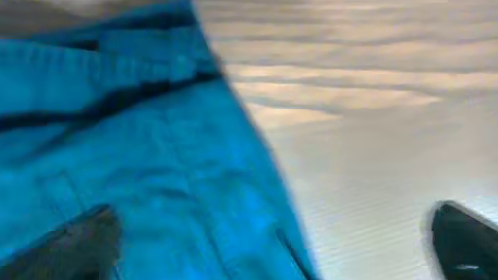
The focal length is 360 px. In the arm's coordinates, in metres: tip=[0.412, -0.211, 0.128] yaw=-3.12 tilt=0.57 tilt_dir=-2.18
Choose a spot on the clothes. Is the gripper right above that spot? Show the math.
Clothes: at (90, 150)
Going straight down, the gripper lands at: (197, 148)
Gap right in the picture ≈ -0.061 m
Gap up in the picture ≈ 0.002 m
Picture right, in the arm's axes = (cos(yaw), sin(yaw)) = (cos(-3.12), sin(-3.12)) = (-1.000, -0.022)
Picture up, in the arm's axes = (-sin(yaw), cos(yaw)) = (0.022, -1.000)
Move = gap right × picture right + gap up × picture up = -0.061 × (-1.000, -0.022) + 0.002 × (0.022, -1.000) = (0.061, -0.001) m
Goal = tip + move = (0.412, -0.211) + (0.061, -0.001) = (0.473, -0.212) m
Length of the move = √(0.061² + (-0.001)²) = 0.061 m
Lined up (within 0.02 m)? 0.061 ≥ 0.02, so no
